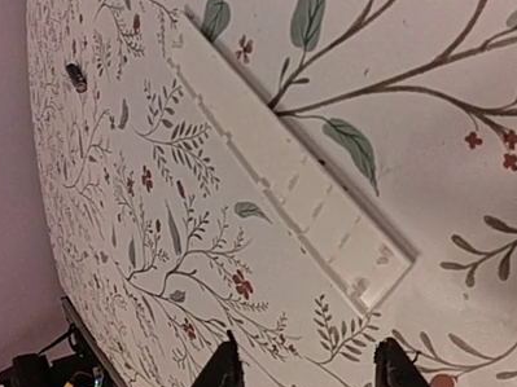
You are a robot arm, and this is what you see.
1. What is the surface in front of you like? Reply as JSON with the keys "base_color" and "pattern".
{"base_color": "off-white", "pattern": "leaves, branches and small red flowers"}
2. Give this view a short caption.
Long white strip on a floral-patterned surface
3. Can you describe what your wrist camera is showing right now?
A long, thin white strip, which looks like plastic, lies diagonally on a pale surface printed with leaves, branches and small red flowers. A small dark cylindrical object sits farther away near the upper left. Two dark gripper fingertips show at the bottom edge, and there is some dark equipment in the lower left corner.
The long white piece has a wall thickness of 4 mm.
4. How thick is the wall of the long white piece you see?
Its wall is 4 mm thick.
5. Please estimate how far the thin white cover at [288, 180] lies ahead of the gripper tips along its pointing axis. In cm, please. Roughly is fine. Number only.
7
